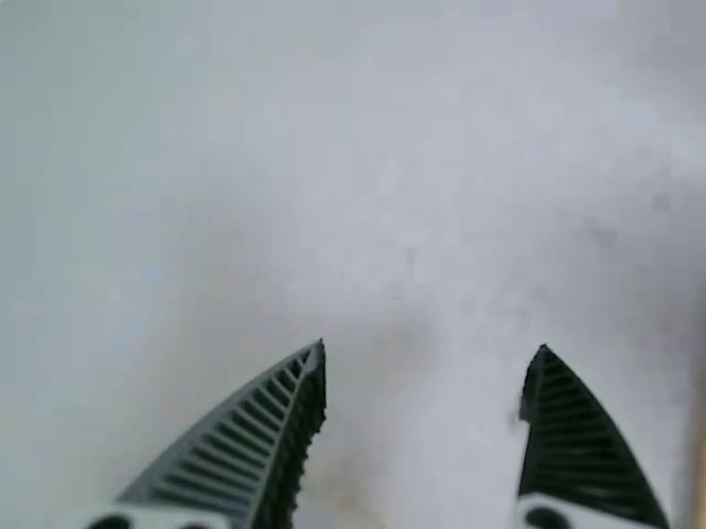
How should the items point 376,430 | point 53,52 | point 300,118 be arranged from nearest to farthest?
point 376,430 < point 300,118 < point 53,52

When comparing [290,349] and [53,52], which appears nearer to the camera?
[290,349]

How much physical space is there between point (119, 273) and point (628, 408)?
20.8cm

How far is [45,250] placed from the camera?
239 mm

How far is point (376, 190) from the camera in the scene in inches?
8.55

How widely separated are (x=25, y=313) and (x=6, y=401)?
0.130 ft

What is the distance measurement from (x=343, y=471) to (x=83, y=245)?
0.16m

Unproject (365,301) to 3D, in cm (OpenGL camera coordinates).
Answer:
(0.5, -1.4, -19.5)

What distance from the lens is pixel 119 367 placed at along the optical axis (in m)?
0.20

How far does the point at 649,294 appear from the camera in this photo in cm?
17.4

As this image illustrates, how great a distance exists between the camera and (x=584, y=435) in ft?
0.32

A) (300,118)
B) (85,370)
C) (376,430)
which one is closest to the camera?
(376,430)

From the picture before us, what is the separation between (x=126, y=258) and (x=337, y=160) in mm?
106

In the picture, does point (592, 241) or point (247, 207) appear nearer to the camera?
point (592, 241)

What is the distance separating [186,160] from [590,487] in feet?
0.73

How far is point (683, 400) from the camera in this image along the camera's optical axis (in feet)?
0.52

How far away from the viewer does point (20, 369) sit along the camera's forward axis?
0.21 meters

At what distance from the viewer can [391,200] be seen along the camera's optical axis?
213 mm

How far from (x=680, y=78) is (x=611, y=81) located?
0.03 m

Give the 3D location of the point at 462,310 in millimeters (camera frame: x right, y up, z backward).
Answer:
(41, -17, -185)

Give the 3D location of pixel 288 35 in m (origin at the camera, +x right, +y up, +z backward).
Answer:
(-0.036, 0.127, -0.276)

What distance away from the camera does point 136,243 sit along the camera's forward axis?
0.758 feet

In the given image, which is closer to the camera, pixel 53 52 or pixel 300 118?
pixel 300 118
